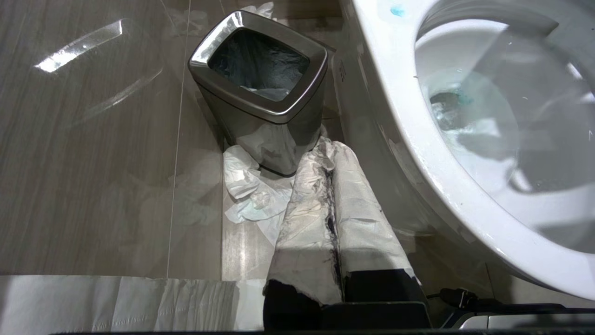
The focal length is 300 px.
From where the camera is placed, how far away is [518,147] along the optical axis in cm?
50.9

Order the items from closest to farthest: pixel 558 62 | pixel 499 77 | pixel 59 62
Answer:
pixel 59 62 < pixel 558 62 < pixel 499 77

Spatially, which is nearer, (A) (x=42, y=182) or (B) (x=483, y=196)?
(A) (x=42, y=182)

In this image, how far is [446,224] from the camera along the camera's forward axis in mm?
341

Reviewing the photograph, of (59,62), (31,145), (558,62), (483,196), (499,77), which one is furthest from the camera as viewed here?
(499,77)

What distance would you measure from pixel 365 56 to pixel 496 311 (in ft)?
1.36

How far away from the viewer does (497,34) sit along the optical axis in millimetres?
483

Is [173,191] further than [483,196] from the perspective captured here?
Yes

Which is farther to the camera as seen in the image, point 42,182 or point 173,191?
point 173,191

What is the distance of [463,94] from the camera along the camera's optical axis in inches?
22.07

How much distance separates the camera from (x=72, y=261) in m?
0.26

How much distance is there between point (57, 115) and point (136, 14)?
224 millimetres

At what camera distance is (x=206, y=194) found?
646mm

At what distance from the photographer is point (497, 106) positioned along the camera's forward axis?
53.4 centimetres

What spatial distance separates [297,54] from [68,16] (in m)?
0.36

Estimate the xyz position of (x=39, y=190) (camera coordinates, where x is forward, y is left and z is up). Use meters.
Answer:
(0.235, 0.201, -0.015)

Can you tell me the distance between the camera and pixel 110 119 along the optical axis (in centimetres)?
33.0

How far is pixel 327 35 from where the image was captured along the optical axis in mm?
1005

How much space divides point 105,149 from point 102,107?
0.04 meters

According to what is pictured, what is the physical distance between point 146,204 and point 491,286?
0.73 m

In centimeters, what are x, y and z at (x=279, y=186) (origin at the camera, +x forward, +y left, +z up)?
(77.7, 5.0, -3.8)

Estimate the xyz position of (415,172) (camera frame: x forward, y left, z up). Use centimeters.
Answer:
(34.8, -13.3, -0.1)

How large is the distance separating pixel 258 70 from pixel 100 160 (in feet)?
1.43
